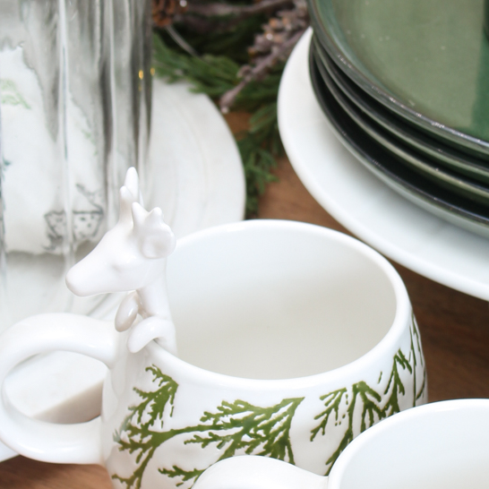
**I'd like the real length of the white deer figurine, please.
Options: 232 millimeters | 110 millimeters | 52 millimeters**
52 millimeters

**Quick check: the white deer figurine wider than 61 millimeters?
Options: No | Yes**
No

